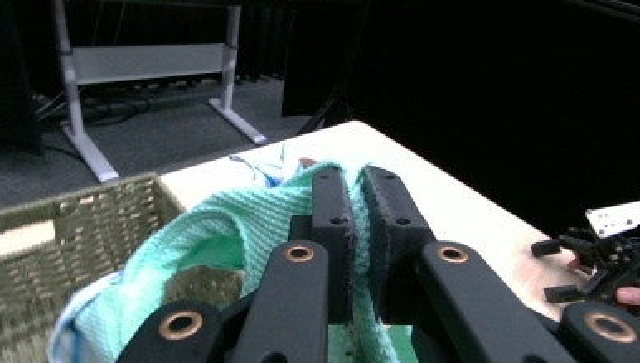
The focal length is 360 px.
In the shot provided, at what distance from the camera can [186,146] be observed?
1.741m

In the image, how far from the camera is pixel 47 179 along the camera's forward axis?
53.67 inches

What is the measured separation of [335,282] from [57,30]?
1.675 metres

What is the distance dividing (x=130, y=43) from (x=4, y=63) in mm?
806

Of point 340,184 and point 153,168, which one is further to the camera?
point 153,168

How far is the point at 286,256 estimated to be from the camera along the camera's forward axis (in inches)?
2.80

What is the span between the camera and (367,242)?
0.310 ft

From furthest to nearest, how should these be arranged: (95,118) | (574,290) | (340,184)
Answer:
(95,118) → (574,290) → (340,184)

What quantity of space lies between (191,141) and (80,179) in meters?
0.521

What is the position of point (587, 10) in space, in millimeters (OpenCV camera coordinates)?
(827, -527, 1087)

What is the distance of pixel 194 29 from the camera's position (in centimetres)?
199.5

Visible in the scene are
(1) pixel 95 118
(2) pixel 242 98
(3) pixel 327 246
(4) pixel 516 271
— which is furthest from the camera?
(2) pixel 242 98

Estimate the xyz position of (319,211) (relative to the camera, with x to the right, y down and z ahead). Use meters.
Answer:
(0.000, 0.007, 0.087)

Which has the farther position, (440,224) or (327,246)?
(440,224)

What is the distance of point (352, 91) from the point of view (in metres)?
1.826

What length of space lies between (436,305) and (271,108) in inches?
90.94

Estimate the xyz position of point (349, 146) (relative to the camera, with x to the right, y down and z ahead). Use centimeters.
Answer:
(5.8, -7.0, 72.0)

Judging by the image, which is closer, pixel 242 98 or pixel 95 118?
pixel 95 118

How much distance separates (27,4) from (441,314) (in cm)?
199.3

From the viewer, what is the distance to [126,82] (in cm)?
200.2

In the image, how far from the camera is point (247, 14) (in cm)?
223.2

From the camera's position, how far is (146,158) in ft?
5.264

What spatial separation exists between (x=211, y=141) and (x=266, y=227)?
178.6cm
